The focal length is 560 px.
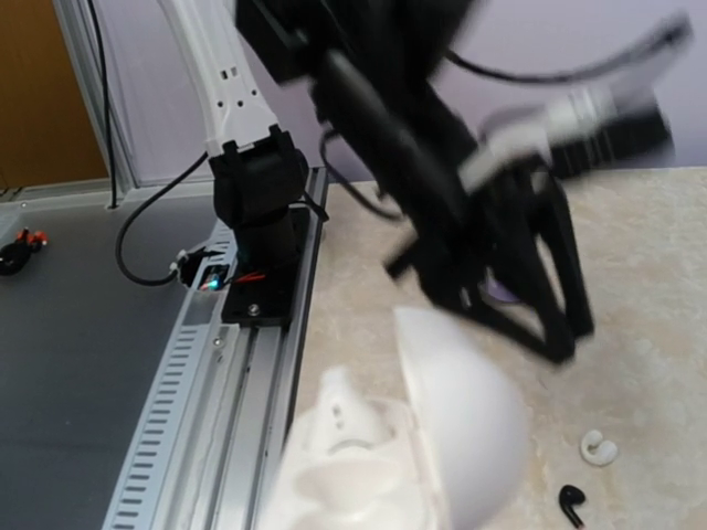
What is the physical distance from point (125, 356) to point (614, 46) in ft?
2.242

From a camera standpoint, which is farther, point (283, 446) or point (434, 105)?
point (283, 446)

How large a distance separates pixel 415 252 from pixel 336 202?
0.436m

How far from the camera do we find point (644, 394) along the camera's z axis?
42.1cm

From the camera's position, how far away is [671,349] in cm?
45.5

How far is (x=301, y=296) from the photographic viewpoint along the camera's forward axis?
56.8 cm

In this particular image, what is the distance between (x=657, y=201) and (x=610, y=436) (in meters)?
0.367

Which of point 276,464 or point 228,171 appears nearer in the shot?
point 276,464

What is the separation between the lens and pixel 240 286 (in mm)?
572

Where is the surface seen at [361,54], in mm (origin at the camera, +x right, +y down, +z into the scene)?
(7, -103, 267)

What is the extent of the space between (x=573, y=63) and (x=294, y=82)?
0.506m

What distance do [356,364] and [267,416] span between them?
0.293 ft

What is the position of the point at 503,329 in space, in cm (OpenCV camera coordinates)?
(8.2, 3.4, 29.0)

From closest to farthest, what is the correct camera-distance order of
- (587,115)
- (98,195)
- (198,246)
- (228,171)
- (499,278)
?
(587,115), (499,278), (228,171), (198,246), (98,195)

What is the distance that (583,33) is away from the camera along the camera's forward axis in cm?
65.2

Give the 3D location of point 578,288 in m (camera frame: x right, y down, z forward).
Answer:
(0.126, 0.013, 0.295)

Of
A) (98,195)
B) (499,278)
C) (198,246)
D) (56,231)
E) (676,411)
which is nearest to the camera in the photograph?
(499,278)

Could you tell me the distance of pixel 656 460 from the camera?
0.373 meters

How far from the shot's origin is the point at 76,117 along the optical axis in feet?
3.979

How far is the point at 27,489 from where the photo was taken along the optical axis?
0.404 metres

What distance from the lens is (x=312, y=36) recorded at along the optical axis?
29.8cm

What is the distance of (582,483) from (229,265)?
422 millimetres

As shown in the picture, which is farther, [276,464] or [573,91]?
[573,91]
